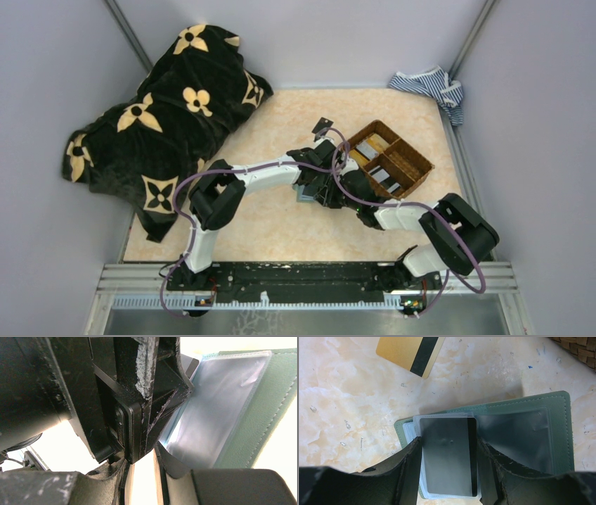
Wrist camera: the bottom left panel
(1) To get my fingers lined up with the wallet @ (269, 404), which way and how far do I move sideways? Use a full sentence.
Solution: The lateral move that lines the hand up with the wallet @ (269, 404) is 0.093 metres to the right.
